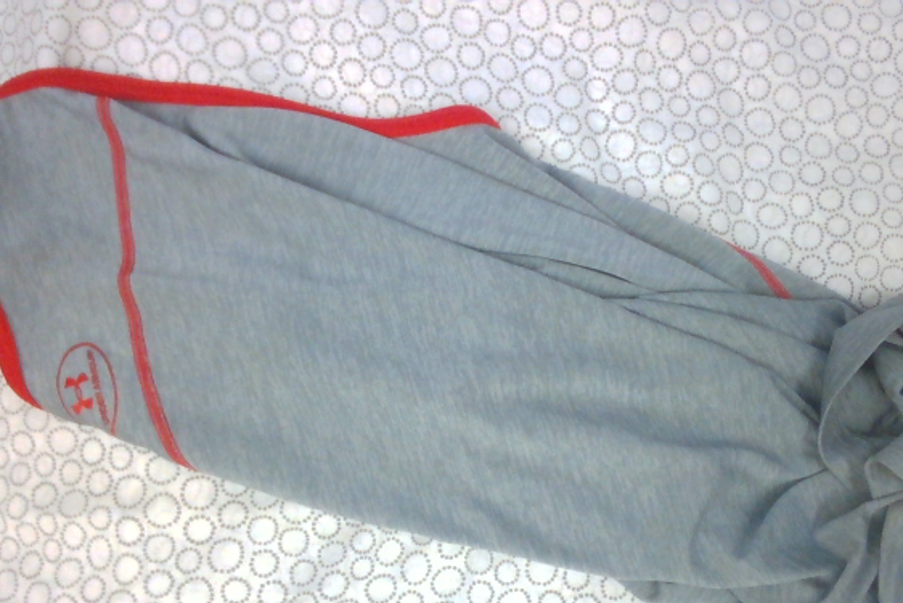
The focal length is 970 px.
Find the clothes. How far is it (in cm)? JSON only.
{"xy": [478, 388], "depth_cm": 49.3}
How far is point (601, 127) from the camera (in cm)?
53.4
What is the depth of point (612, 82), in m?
0.536
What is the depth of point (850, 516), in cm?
48.1
